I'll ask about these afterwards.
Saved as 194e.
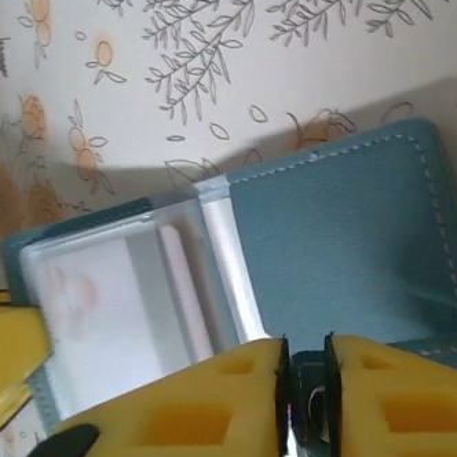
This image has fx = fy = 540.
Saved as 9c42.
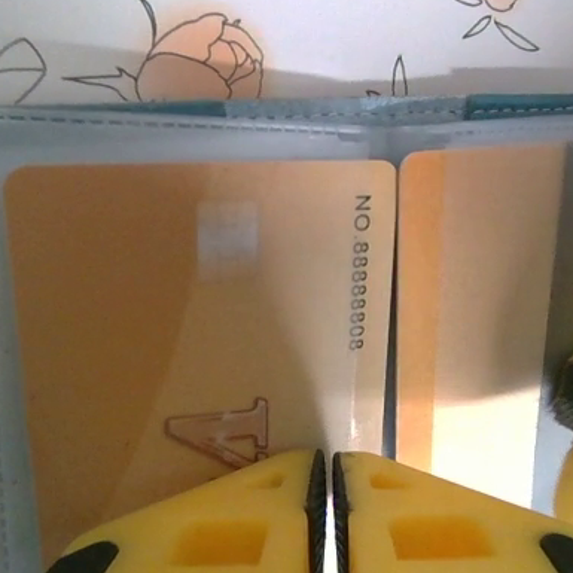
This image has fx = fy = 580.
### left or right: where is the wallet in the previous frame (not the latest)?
right

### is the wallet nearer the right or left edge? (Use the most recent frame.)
right

